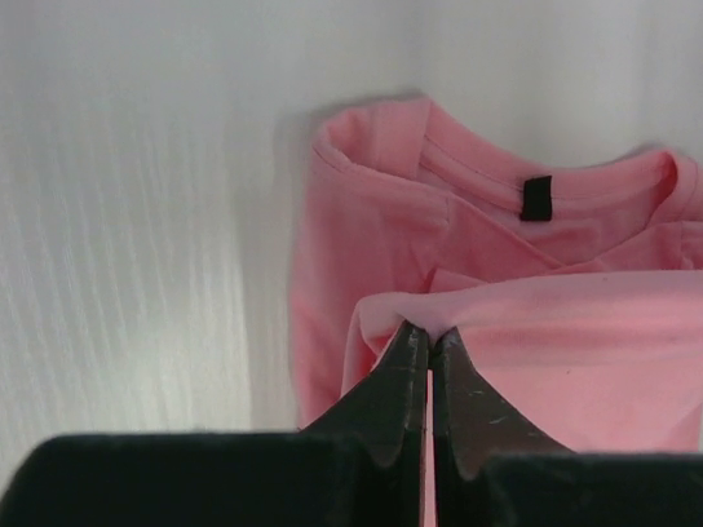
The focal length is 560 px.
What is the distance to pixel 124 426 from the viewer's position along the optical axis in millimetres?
212

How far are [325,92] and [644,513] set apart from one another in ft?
0.637

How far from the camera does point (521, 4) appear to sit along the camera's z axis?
0.730ft

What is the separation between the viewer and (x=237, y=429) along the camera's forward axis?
0.228 meters

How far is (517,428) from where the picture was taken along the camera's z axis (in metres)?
0.078

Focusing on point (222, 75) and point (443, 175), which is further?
point (443, 175)

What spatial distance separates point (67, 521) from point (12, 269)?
17.8 centimetres

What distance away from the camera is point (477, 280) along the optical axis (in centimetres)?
24.4

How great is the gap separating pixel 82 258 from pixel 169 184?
37 mm

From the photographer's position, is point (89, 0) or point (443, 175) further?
point (443, 175)

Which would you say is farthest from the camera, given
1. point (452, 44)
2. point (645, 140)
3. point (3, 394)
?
point (645, 140)

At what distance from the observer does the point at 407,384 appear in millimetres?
99

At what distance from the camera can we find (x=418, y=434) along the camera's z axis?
0.078 meters

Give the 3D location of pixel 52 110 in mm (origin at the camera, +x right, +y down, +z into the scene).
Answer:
(-89, -46, 180)

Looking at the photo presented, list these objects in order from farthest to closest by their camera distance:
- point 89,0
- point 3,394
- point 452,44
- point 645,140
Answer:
point 645,140 > point 452,44 > point 3,394 > point 89,0

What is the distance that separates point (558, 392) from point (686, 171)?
13.7cm

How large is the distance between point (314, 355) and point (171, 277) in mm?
61

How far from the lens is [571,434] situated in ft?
0.866

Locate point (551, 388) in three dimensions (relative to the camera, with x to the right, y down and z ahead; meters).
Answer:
(0.087, 0.055, 0.234)

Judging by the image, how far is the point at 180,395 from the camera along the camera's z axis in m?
0.216

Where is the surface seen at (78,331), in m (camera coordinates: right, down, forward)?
(-0.090, 0.023, 0.199)

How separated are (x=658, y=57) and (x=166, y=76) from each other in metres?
0.223

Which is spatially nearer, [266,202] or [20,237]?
[20,237]
